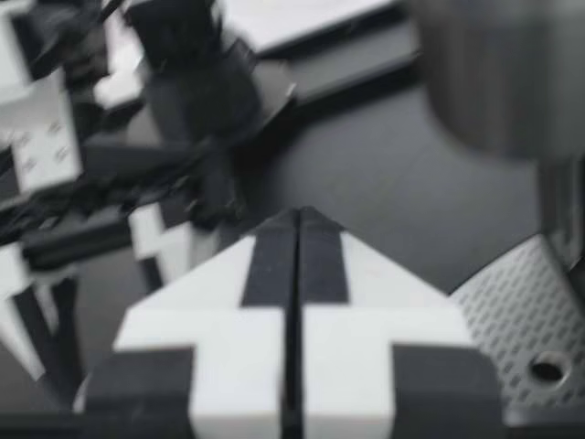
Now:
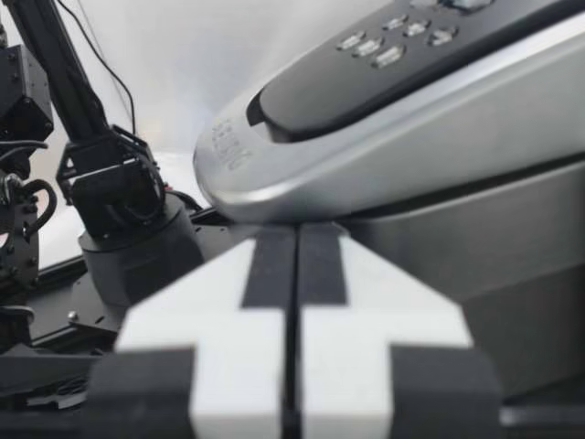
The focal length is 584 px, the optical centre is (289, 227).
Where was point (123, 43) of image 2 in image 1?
out of view
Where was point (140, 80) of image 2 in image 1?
out of view
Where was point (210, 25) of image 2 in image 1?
out of view
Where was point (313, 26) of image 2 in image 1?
out of view
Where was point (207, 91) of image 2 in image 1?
out of view
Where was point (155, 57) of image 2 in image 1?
out of view
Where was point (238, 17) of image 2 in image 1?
out of view
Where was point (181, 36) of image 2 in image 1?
out of view
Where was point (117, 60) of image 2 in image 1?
out of view
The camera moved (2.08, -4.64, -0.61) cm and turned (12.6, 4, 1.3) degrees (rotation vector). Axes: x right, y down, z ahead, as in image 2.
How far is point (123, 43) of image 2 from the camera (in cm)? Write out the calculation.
In image 1: out of view, so can't triangulate
Estimated depth ≈ 82.1 cm
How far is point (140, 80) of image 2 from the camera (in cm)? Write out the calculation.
In image 1: out of view, so can't triangulate
Estimated depth ≈ 85.3 cm
